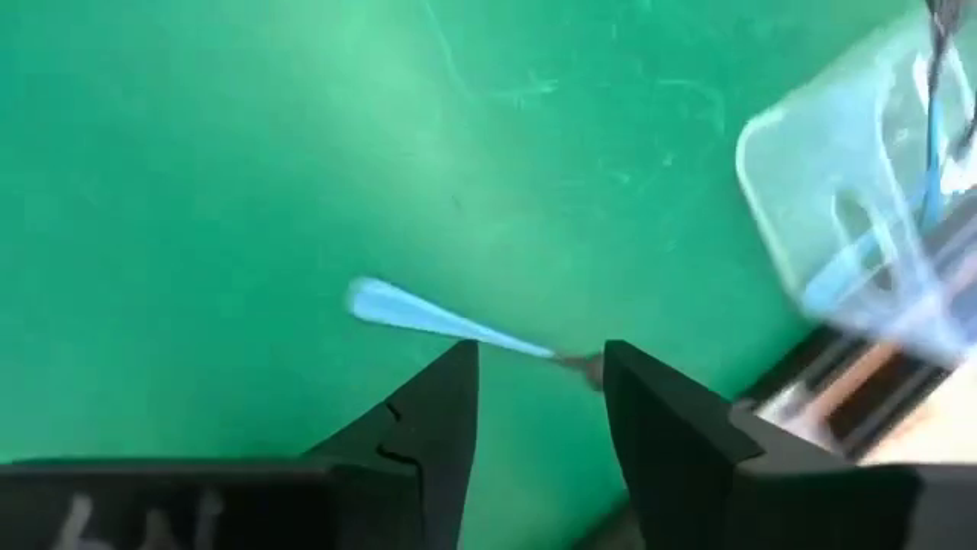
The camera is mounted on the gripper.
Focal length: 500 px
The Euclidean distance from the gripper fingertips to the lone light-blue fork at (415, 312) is 12.2 centimeters.
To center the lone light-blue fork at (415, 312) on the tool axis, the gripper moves 4.7 centimeters to the left and 3.7 centimeters down.
